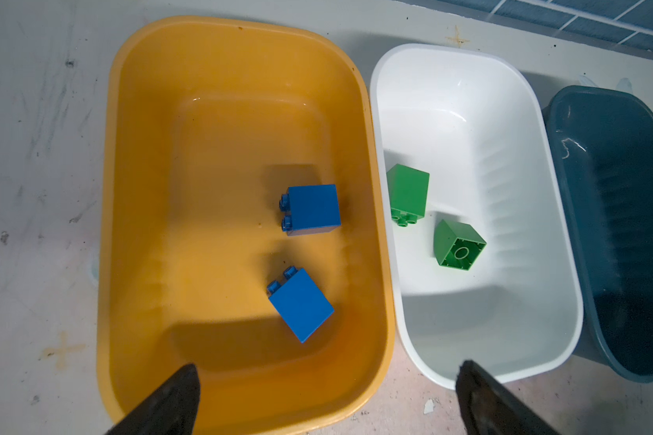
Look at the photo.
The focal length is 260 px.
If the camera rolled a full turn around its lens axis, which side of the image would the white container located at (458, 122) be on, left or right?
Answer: Right
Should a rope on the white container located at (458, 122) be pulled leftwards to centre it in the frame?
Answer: Yes
